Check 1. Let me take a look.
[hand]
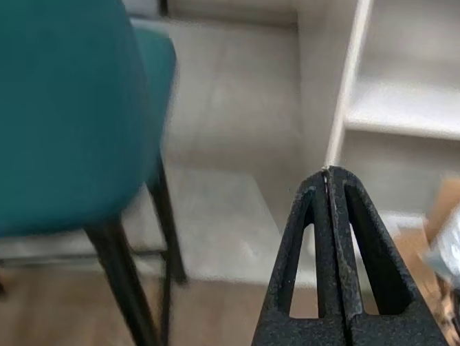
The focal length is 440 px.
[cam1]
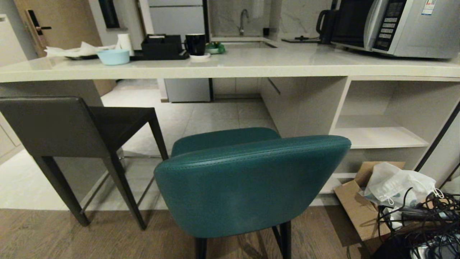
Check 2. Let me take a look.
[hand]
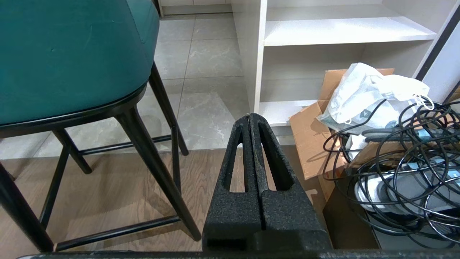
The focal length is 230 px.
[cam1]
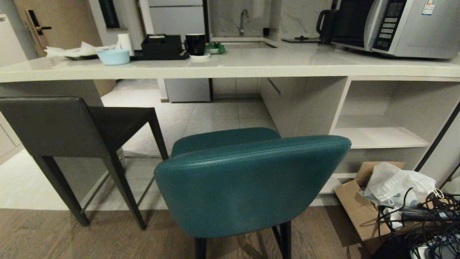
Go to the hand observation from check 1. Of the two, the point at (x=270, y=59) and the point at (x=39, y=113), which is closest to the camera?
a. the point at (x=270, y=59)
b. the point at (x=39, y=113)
b. the point at (x=39, y=113)
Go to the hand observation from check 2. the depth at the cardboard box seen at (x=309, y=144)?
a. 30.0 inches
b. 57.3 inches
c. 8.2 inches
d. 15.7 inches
a. 30.0 inches
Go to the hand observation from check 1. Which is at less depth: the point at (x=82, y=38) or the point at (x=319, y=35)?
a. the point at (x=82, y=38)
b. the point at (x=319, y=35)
a. the point at (x=82, y=38)
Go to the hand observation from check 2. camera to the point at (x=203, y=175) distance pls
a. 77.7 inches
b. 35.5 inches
b. 35.5 inches
